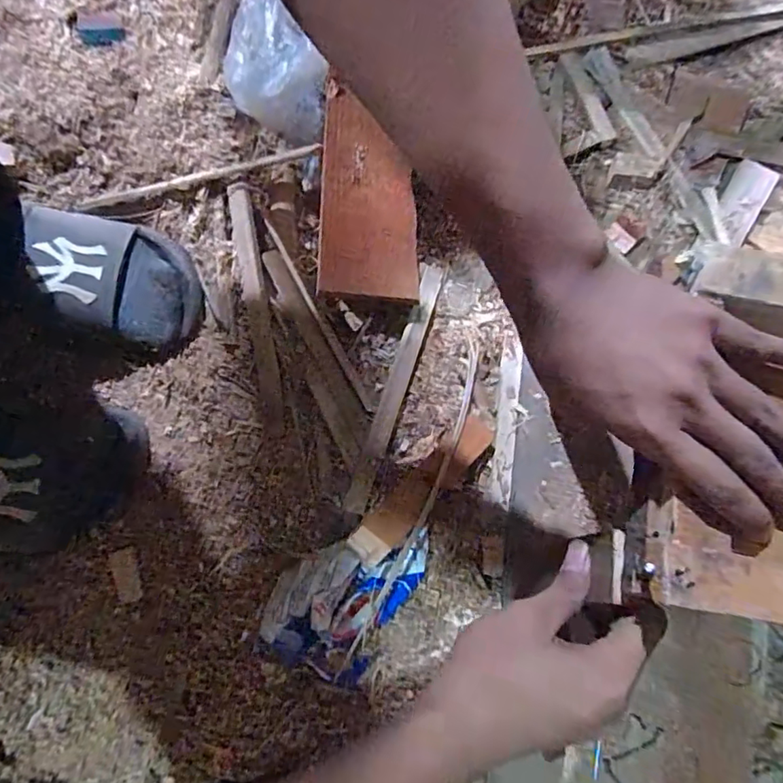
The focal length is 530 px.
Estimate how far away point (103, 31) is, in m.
0.539
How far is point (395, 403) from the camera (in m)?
0.471
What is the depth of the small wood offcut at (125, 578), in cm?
44.8
